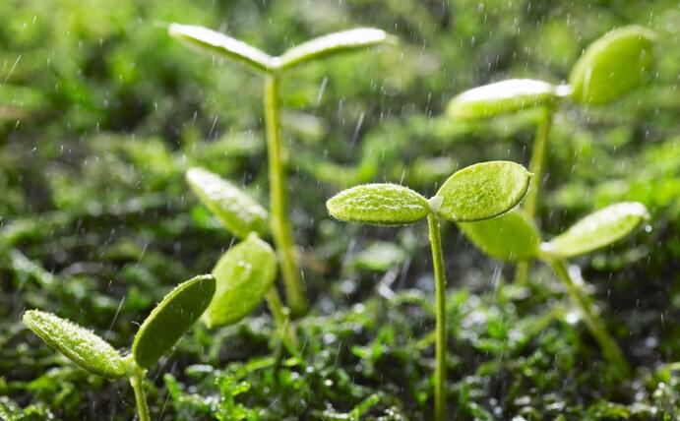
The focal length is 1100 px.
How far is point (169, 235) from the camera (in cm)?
28.6
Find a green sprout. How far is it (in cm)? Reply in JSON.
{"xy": [273, 120], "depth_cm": 24.2}
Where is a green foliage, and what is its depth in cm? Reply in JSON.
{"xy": [503, 98], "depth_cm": 23.2}
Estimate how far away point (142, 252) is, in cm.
27.7
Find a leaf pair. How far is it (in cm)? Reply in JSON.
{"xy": [288, 55], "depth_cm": 23.5}
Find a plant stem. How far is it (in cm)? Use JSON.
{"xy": [279, 202], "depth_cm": 24.6}
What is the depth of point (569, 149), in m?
0.318
